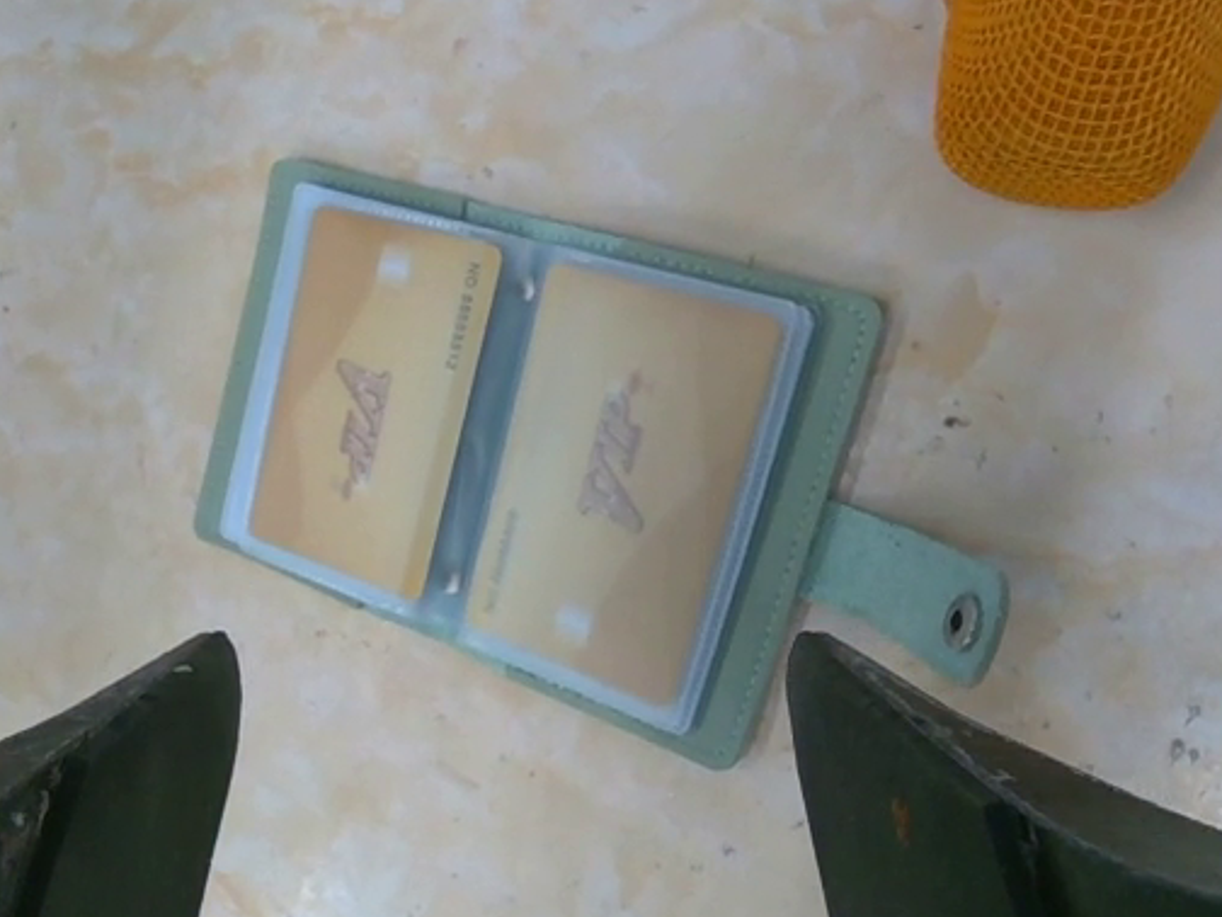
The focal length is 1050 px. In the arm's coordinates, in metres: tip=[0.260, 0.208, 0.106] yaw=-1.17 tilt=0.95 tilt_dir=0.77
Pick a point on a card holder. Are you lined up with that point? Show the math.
Card holder: pixel (537, 411)
Going straight down, the gripper lands at: (691, 604)
Gap right in the image ≈ -0.035 m
Gap up in the image ≈ 0.042 m
Image right, in the arm's axes = (cos(yaw), sin(yaw)) = (cos(-1.17), sin(-1.17)) = (0.390, -0.921)
Image up, in the arm's axes = (-sin(yaw), cos(yaw)) = (0.921, 0.390)
Move = gap right * image right + gap up * image up = -0.035 * (0.390, -0.921) + 0.042 * (0.921, 0.390) = (0.025, 0.049) m
Goal = tip + move = (0.260, 0.208) + (0.025, 0.049) = (0.285, 0.257) m
Distance to move = sqrt(0.025^2 + 0.049^2) = 0.055 m
Lined up (within 0.02 m)? 0.055 >= 0.02, so no
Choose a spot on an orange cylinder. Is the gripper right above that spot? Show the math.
Orange cylinder: pixel (1109, 10)
Going straight down, the gripper lands at: (691, 604)
Gap right in the image ≈ 0.077 m
Gap up in the image ≈ 0.094 m
Image right, in the arm's axes = (cos(yaw), sin(yaw)) = (cos(-1.17), sin(-1.17)) = (0.390, -0.921)
Image up, in the arm's axes = (-sin(yaw), cos(yaw)) = (0.921, 0.390)
Move = gap right * image right + gap up * image up = 0.077 * (0.390, -0.921) + 0.094 * (0.921, 0.390) = (0.117, -0.034) m
Goal = tip + move = (0.260, 0.208) + (0.117, -0.034) = (0.377, 0.174) m
Distance to move = sqrt(0.117^2 + (-0.034)^2) = 0.122 m
Lined up (within 0.02 m)? 0.122 >= 0.02, so no
